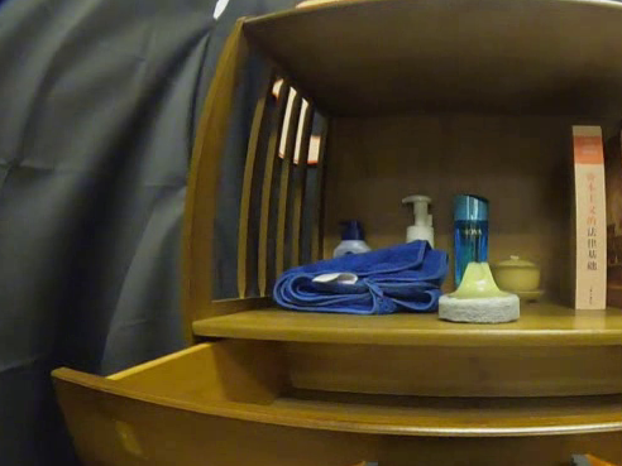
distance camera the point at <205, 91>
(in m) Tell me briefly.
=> Close to 1.316 metres.
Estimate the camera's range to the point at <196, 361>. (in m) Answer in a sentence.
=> The depth is 0.352 metres.
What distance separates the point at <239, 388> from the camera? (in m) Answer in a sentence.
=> I'd say 0.410 metres.
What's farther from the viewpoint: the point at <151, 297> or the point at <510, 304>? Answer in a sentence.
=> The point at <151, 297>, it's more distant.
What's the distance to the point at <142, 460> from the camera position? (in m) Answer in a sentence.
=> The point at <142, 460> sits about 0.201 metres away.
